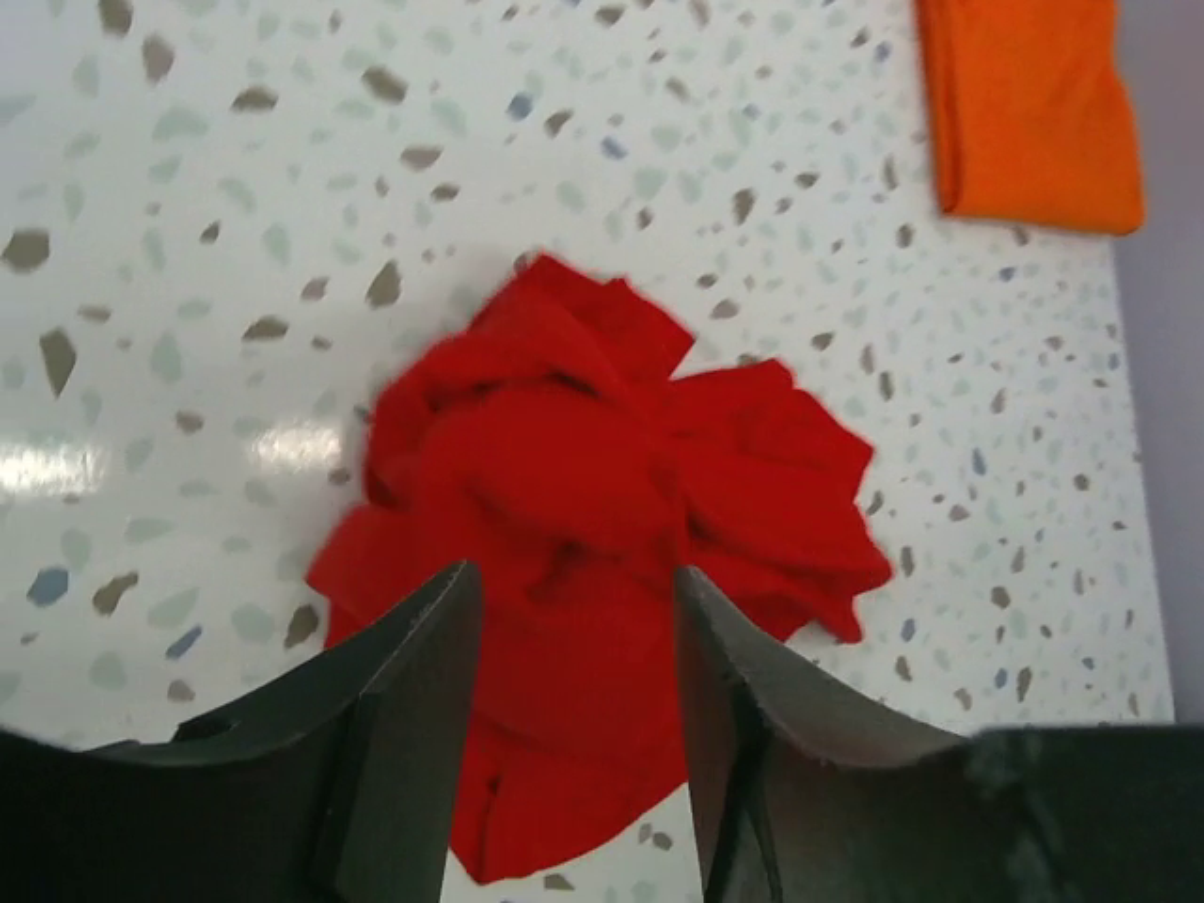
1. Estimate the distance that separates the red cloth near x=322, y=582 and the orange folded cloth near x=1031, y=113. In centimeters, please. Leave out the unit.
59.2
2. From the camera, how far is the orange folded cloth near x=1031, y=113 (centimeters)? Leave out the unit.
55.0
